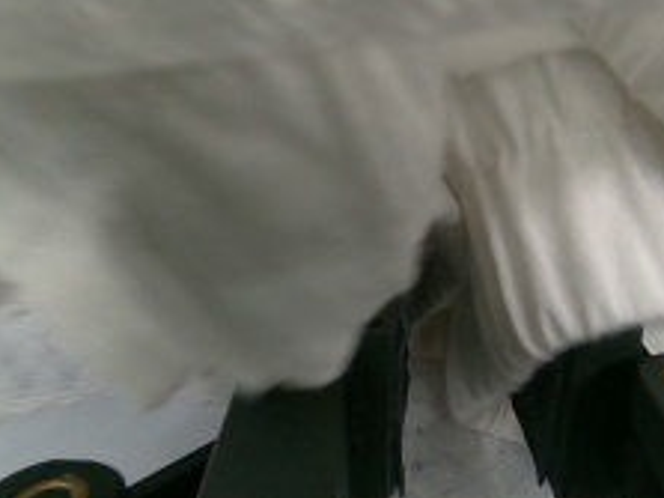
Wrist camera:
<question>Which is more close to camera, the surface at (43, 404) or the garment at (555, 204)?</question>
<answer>the garment at (555, 204)</answer>
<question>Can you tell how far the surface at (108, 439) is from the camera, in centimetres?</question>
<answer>10.2 centimetres</answer>
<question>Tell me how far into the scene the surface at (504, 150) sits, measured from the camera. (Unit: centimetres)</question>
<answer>7.9 centimetres</answer>
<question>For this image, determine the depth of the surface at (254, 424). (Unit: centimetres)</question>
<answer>6.6 centimetres</answer>
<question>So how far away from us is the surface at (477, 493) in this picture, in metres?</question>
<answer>0.104 metres</answer>
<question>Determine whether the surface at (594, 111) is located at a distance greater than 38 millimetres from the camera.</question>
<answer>yes</answer>
